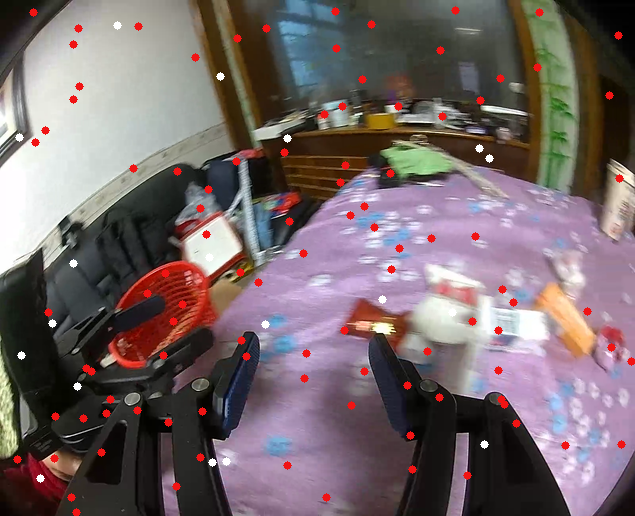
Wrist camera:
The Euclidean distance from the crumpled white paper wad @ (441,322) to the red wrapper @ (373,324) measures 7.3 cm.
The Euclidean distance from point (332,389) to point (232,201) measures 103.0 cm.
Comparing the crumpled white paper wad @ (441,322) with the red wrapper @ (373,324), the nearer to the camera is the crumpled white paper wad.
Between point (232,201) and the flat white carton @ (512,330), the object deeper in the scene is point (232,201).
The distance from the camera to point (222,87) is 101.7 cm.
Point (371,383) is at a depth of 21.2 cm.
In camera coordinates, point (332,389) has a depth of 21.5 cm.
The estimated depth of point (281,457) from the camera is 17.2 cm.
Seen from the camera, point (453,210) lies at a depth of 38.8 cm.
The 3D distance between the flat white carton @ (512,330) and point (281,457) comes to 24.7 cm.
